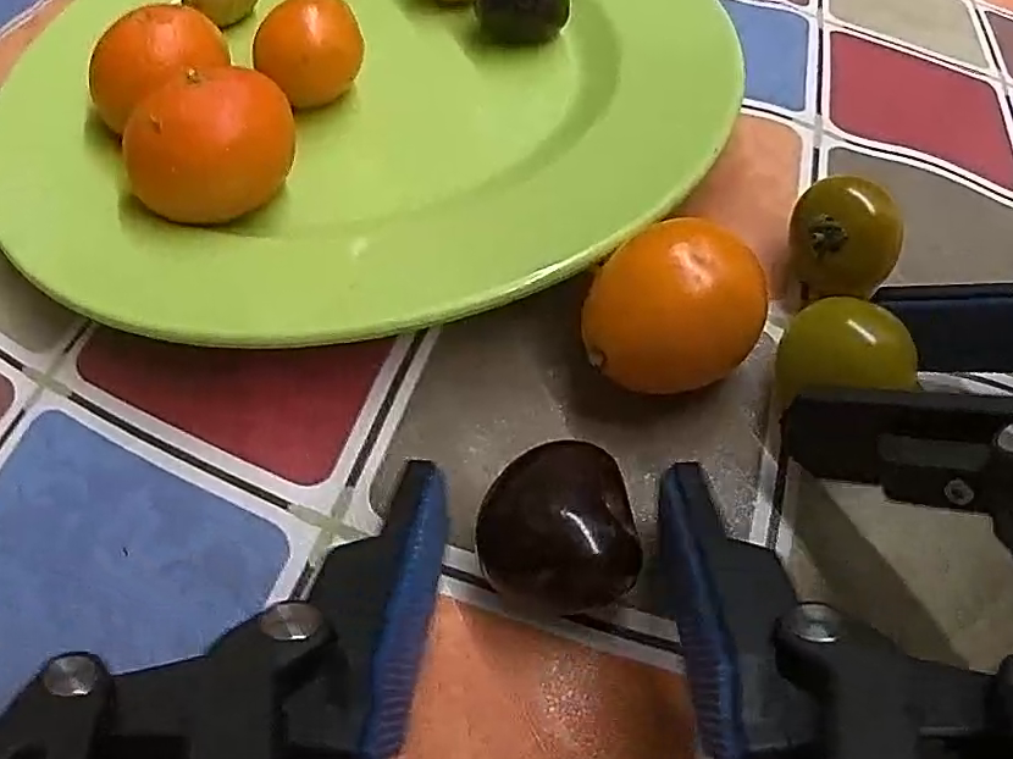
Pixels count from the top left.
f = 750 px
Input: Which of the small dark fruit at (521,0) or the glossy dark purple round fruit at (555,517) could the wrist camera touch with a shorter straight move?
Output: the glossy dark purple round fruit
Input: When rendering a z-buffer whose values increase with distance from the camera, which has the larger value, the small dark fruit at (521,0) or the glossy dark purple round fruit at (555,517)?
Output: the small dark fruit
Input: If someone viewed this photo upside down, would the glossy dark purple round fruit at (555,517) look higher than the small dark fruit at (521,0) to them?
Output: yes
